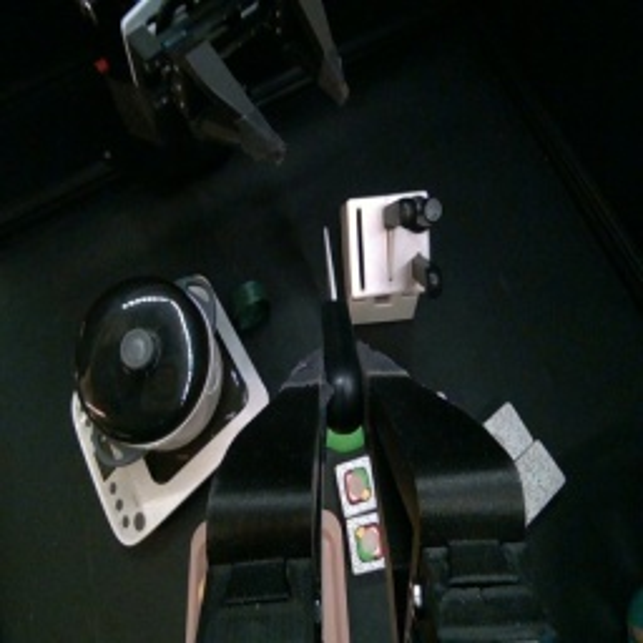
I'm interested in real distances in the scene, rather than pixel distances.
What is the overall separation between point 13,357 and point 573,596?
0.622 metres

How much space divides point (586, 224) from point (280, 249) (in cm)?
37.3

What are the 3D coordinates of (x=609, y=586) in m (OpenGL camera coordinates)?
(0.271, -0.190, -0.371)

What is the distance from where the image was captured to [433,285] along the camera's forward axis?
0.305 metres

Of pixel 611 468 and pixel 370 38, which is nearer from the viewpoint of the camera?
pixel 611 468

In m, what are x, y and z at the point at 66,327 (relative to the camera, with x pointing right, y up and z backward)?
(-0.301, -0.007, -0.457)

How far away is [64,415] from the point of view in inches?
16.97

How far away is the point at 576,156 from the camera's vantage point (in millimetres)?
482

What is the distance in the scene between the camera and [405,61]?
54.7 centimetres

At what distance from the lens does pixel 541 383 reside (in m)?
0.424

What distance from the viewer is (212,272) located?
0.467 m

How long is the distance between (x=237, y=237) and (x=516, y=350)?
0.336m

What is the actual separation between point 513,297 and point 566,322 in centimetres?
6.1

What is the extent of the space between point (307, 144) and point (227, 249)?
14.8cm

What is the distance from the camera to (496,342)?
0.436m

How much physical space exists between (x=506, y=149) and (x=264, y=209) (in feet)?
1.033

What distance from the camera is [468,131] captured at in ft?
1.685

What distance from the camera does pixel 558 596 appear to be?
14.58 inches

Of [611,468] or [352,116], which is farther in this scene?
[352,116]

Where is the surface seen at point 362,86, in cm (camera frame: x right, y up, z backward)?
(5.4, 23.8, -53.6)
